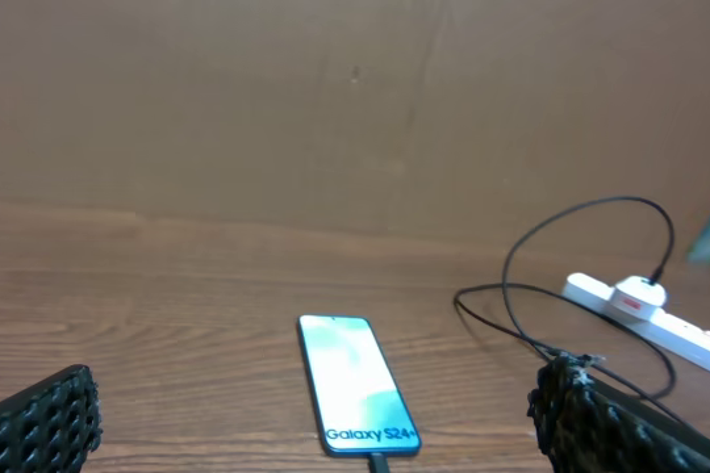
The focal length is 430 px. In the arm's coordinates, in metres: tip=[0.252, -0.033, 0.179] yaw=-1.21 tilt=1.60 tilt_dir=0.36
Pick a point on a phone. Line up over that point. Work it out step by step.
Phone: at (366, 425)
Spot straight below the gripper: below the picture
Error right in the picture ≈ 0.087 m
Error up in the picture ≈ 0.162 m
Picture right, in the arm's axes = (cos(yaw), sin(yaw)) = (cos(-1.21), sin(-1.21)) = (0.353, -0.936)
Picture up, in the arm's axes = (-sin(yaw), cos(yaw)) = (0.936, 0.353)
Move = error right × picture right + error up × picture up = 0.087 × (0.353, -0.936) + 0.162 × (0.936, 0.353) = (0.182, -0.024) m
Goal = tip + move = (0.252, -0.033) + (0.182, -0.024) = (0.434, -0.057) m
Distance to move = √(0.182² + (-0.024)²) = 0.184 m
Already lined up (within 0.02 m)? 0.184 ≥ 0.02, so no
